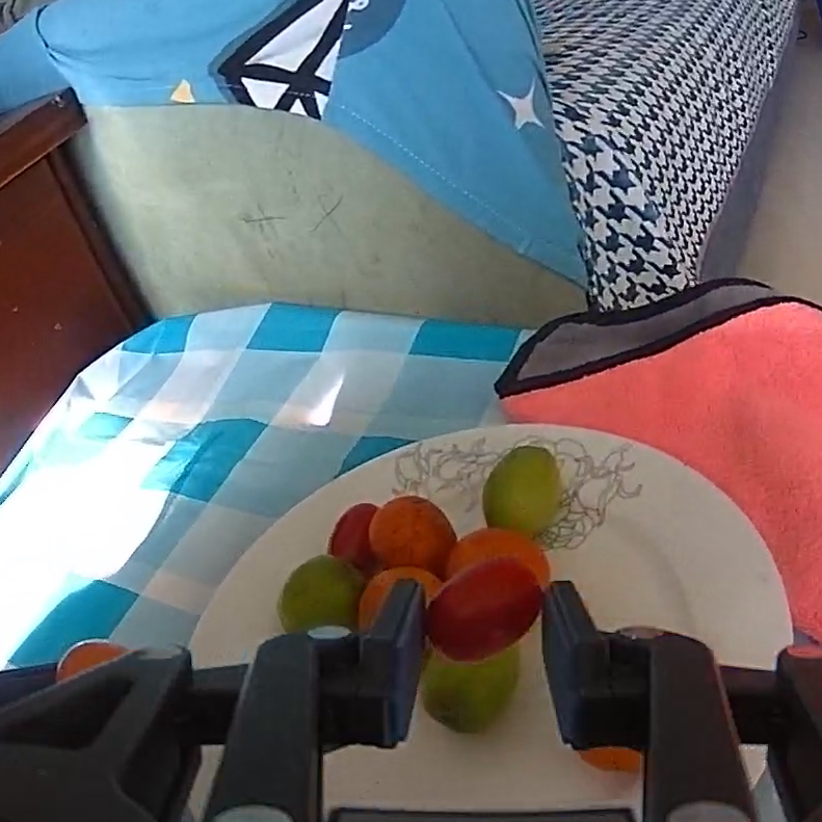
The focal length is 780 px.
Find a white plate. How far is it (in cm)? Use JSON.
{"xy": [654, 546], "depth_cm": 25.9}
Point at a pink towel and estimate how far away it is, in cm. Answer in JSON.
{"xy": [792, 409], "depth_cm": 27.0}
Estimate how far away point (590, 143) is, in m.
0.422
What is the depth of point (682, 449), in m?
0.290
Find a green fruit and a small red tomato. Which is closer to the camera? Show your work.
Green fruit: at (521, 489), depth ≈ 27.0 cm
Small red tomato: at (486, 607), depth ≈ 13.8 cm
Compare the depths: 13.8 < 27.0
Closer: small red tomato
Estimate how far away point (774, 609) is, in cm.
21.9
